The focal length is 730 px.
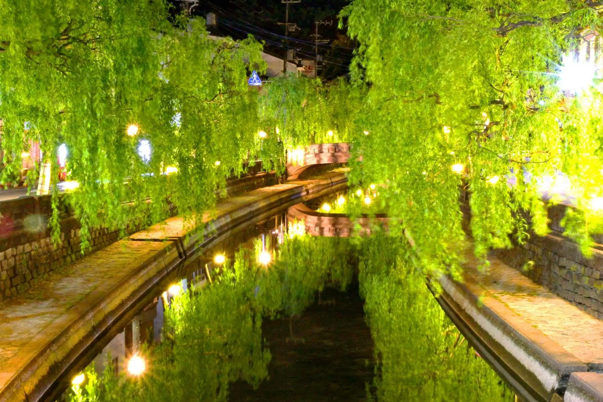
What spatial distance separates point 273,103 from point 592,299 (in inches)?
1075

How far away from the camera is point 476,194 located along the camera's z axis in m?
10.5

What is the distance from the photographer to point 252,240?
894 inches

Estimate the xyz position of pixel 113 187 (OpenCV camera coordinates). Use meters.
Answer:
(-2.93, -0.22, 11.32)

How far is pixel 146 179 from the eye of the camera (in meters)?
13.4

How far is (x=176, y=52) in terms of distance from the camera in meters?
15.7

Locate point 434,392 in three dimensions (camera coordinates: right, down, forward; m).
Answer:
(1.76, 2.52, 9.61)

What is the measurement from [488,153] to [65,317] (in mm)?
6412

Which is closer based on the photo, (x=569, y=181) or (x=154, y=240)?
(x=569, y=181)

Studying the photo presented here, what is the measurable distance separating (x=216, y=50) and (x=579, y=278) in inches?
546

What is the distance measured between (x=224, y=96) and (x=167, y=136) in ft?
28.8

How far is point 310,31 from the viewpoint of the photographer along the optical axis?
61043 millimetres

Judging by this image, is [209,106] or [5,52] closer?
[5,52]

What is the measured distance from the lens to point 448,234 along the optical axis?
1110cm

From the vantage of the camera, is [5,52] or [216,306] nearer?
[5,52]

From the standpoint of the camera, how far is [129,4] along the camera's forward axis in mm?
11148

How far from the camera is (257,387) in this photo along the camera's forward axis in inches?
380

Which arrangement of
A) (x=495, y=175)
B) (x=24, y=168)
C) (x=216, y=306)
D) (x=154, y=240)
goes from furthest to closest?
(x=24, y=168), (x=154, y=240), (x=216, y=306), (x=495, y=175)

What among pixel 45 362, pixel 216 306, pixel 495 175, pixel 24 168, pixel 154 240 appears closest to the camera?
pixel 45 362

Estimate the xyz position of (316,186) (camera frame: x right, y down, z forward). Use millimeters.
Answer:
(865, -836, 40692)

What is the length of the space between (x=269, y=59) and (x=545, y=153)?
150 feet

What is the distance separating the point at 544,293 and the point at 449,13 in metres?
4.76

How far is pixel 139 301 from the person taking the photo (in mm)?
13792
